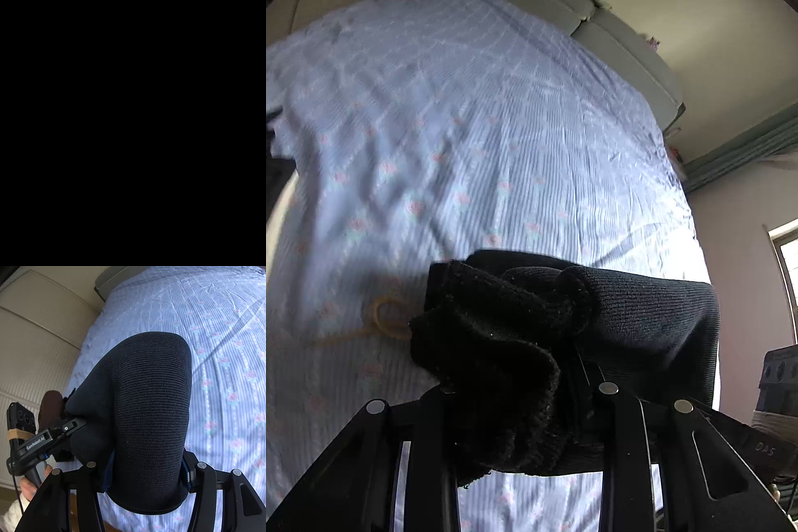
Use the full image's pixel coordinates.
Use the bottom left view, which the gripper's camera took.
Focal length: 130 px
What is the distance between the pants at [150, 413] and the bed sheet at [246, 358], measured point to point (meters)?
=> 0.263 m
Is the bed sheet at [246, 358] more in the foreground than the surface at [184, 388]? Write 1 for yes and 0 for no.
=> 0
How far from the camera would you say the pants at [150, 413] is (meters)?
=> 0.073 m
